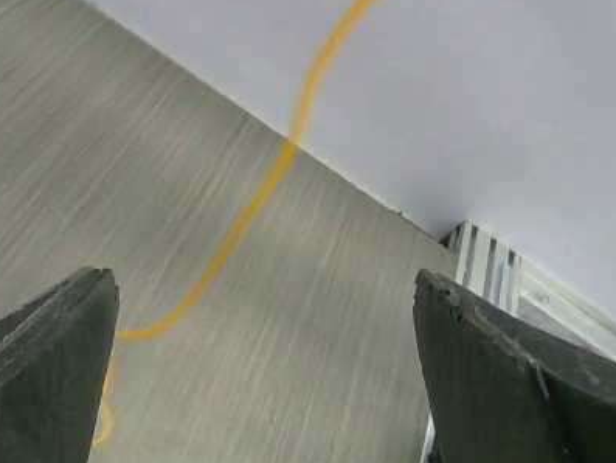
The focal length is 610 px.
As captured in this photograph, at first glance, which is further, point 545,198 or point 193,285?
point 545,198

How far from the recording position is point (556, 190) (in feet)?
2.287

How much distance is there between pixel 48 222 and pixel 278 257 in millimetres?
214

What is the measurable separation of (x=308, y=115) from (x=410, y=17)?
0.534ft

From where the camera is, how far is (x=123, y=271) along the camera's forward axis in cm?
50.4

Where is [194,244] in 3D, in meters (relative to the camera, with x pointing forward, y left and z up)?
(0.553, 0.104, -0.012)

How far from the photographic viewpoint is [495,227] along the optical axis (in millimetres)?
761

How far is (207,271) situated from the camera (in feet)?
1.792

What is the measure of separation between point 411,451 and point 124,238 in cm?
32.0

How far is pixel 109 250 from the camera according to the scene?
0.507 meters

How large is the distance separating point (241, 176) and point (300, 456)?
0.275 metres

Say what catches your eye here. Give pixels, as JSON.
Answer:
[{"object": "yellow cable", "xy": [292, 145]}]

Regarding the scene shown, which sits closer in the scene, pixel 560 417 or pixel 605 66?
pixel 560 417

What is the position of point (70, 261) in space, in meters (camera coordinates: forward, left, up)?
(0.484, 0.192, -0.024)

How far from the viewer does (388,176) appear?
2.460 feet

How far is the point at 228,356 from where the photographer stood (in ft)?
1.689

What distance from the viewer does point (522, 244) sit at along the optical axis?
0.768 m
